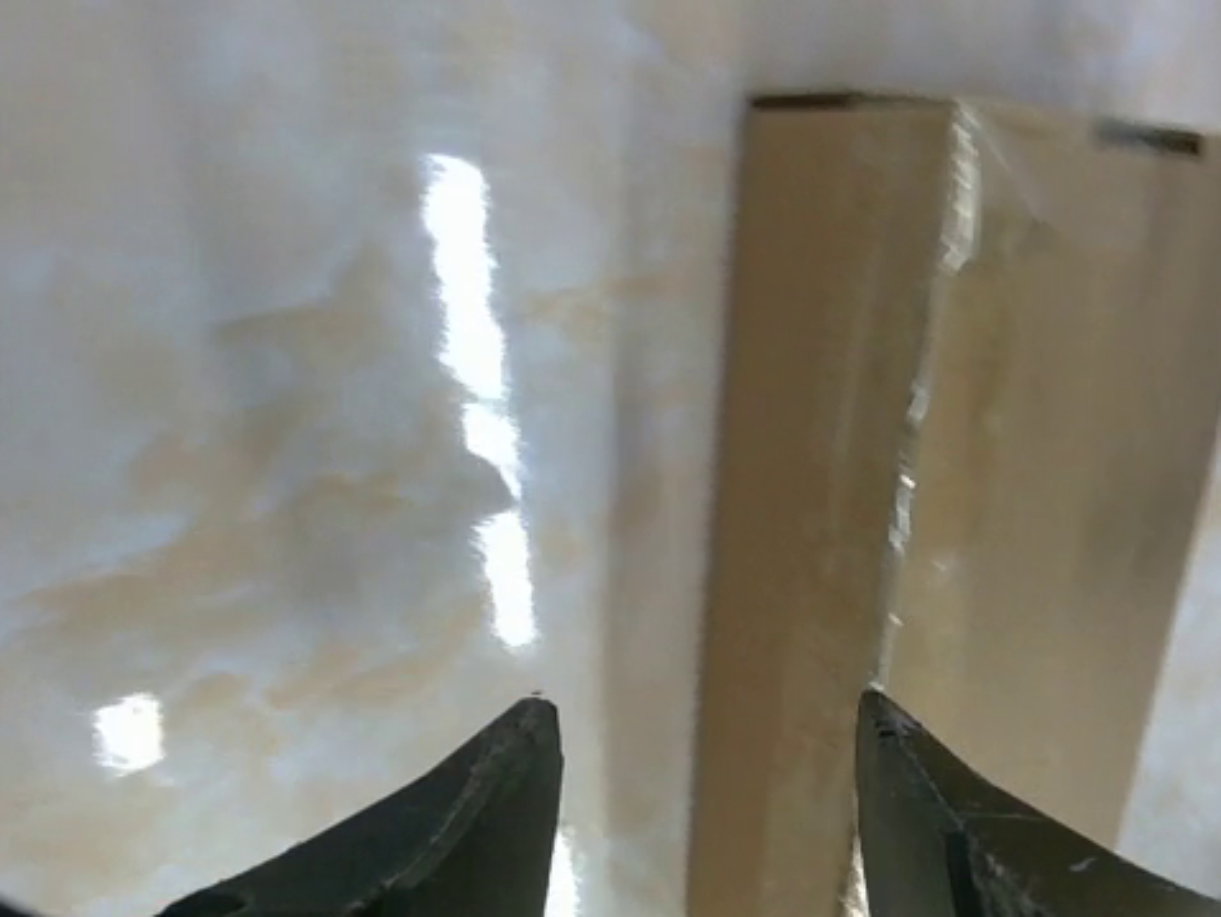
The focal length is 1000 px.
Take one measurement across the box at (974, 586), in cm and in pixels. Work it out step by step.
Actual size ≈ 10.2 cm
Opposite edges: (711, 564), (1174, 604)
Size in pixels = √((1174 − 711)² + (604 − 564)²) = 465 px
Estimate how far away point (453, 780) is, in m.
0.11
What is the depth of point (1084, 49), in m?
0.22
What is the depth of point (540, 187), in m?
0.16
